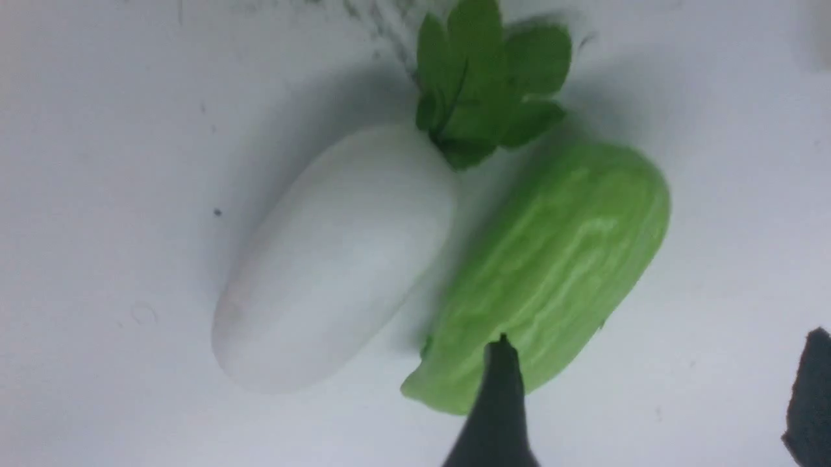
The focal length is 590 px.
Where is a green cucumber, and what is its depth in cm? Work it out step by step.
Location: (552, 270)
Edges: (446, 411), (637, 152)
Span in the image = sqrt((637 - 446)**2 + (411 - 152)**2) = 322 px
Real span ~ 11.3 cm
Depth = focal length * real span / span in the image = 590 * 11.3 / 322 = 20.7 cm
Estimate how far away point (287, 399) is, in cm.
27.0
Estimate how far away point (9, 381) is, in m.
0.285
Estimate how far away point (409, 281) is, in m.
0.201
